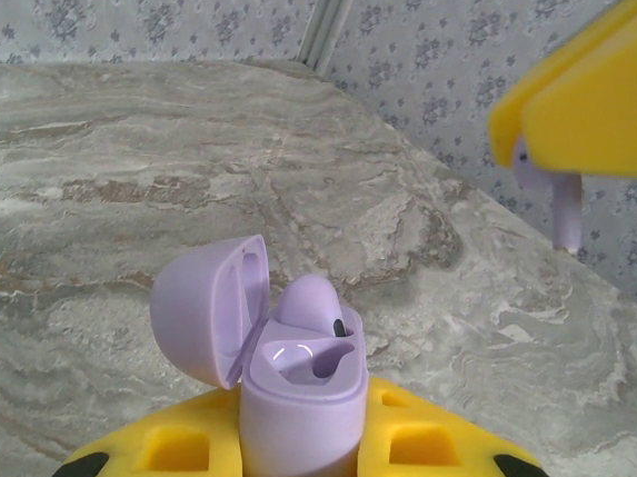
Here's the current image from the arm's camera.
To swap the earbud at column 310, row 306 and the lid, which way should someone at the camera slide the lid, right or left? Right
Looking at this photo, which side of the lid holds the earbud at column 310, row 306, left or right? Right
